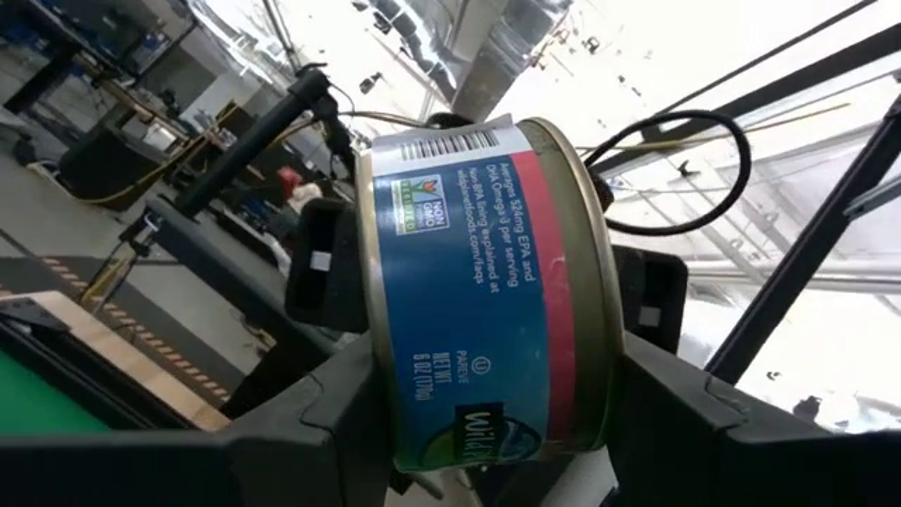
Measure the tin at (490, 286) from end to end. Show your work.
Real span ≈ 7.0 cm
Edges: (468, 127), (515, 459)
Span in the image = sqrt((515 - 468)^2 + (459 - 127)^2) = 335 px
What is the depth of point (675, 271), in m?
0.211
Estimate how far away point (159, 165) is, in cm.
355.7
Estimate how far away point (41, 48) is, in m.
3.638
